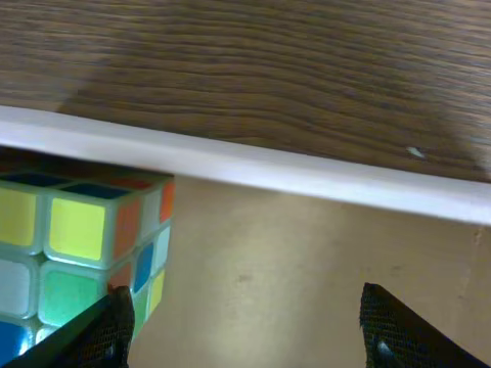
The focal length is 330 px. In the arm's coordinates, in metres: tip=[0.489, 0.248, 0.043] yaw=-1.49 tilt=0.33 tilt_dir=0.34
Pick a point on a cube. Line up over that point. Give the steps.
Cube: pixel (6, 270)
Going straight down, the gripper lands at: (248, 252)
Gap right in the image ~ -0.069 m
Gap up in the image ~ 0.008 m, after correcting for the viewing angle (in raw pixels, the point is below the landing spot)
Image right, in the arm's axes = (cos(yaw), sin(yaw)) = (cos(-1.49), sin(-1.49)) = (0.081, -0.997)
Image up, in the arm's axes = (-sin(yaw), cos(yaw)) = (0.997, 0.081)
Move = gap right * image right + gap up * image up = -0.069 * (0.081, -0.997) + 0.008 * (0.997, 0.081) = (0.002, 0.069) m
New position = tip + move = (0.489, 0.248) + (0.002, 0.069) = (0.491, 0.317) m
Distance to move = sqrt(0.002**2 + 0.069**2) = 0.069 m
Lined up to begin with (within 0.02 m)? 0.069 >= 0.02, so no
